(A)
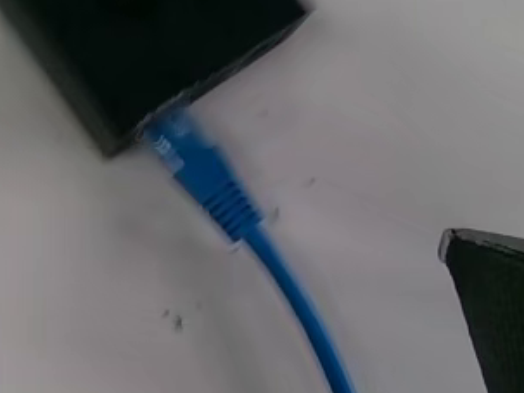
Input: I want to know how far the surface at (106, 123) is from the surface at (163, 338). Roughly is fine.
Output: 5 centimeters
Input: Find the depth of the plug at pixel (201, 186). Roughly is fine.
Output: 14 centimeters
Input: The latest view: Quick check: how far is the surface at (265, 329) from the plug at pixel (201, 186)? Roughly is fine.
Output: 3 centimeters
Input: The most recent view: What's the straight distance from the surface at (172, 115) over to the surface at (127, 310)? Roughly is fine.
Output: 4 centimeters
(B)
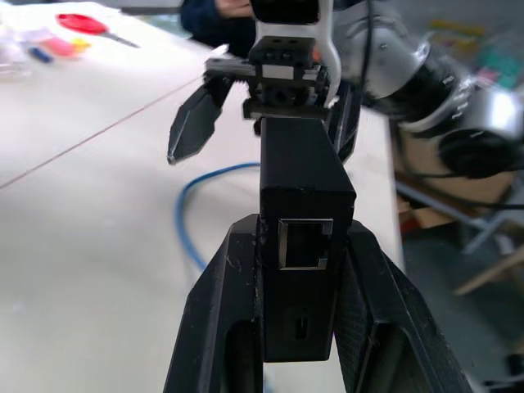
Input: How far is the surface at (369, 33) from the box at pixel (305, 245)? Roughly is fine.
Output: 20 centimeters
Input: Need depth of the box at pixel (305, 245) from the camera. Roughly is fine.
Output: 7 centimeters
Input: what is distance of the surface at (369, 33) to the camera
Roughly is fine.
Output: 22 centimeters
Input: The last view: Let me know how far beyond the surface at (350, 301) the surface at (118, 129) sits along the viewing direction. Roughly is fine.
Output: 31 centimeters
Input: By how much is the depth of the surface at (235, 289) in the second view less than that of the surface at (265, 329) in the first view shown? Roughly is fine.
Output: 8 centimeters
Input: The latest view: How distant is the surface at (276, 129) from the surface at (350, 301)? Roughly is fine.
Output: 5 centimeters
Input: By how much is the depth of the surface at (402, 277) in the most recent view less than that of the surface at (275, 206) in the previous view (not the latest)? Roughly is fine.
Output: 8 centimeters
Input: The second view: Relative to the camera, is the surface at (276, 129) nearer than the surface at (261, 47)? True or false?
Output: true
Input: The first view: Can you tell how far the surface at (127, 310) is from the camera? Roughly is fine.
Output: 14 centimeters
